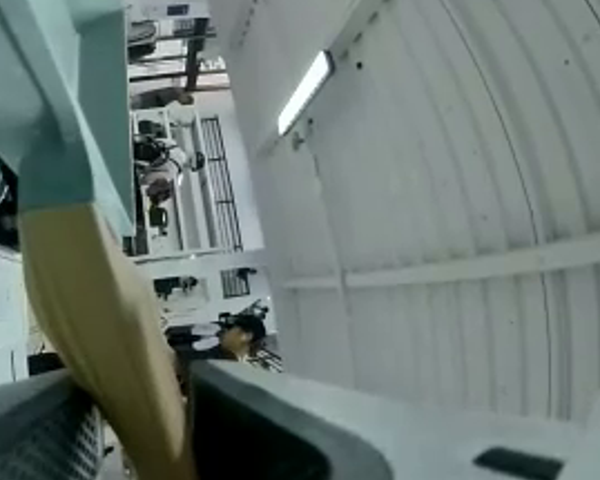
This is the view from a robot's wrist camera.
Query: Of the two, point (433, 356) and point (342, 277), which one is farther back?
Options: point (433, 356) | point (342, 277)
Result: point (342, 277)
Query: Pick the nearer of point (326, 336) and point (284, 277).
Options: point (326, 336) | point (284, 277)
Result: point (326, 336)
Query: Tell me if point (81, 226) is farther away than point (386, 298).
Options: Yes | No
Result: No
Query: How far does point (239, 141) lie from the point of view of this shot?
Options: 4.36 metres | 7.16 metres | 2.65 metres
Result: 4.36 metres
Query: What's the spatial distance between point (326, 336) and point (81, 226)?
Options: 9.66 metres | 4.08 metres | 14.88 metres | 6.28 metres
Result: 4.08 metres
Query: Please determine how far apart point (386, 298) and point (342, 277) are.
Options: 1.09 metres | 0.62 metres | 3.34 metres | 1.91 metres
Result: 0.62 metres
